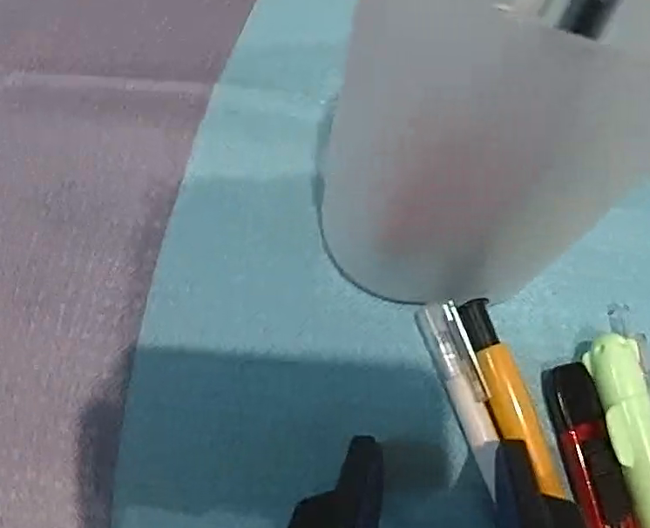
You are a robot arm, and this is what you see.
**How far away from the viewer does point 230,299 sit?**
0.140 m

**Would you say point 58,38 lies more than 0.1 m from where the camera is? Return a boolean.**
True

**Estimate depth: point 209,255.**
0.145 m

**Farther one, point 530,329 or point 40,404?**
Point 530,329

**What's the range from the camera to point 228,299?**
0.140 m

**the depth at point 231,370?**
0.131 m

